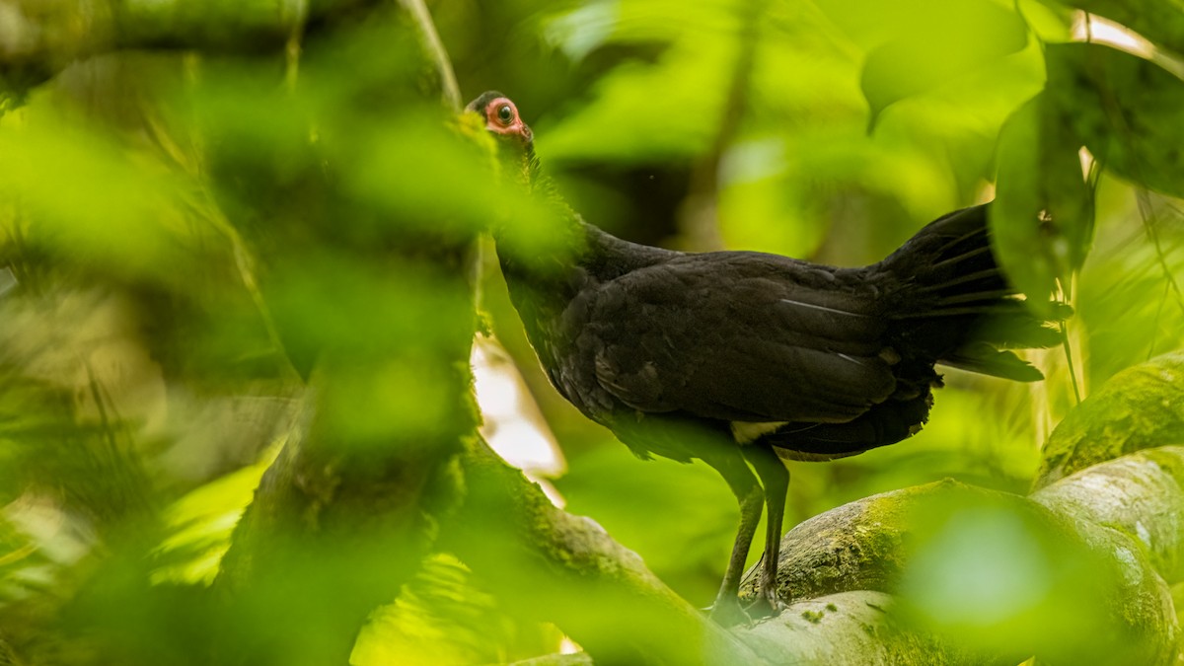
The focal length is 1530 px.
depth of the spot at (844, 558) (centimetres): 124
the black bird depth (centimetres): 122
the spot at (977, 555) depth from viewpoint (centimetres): 63
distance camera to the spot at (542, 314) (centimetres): 128
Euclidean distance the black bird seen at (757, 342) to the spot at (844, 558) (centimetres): 19
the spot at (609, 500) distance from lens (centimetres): 71
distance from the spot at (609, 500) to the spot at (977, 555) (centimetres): 17
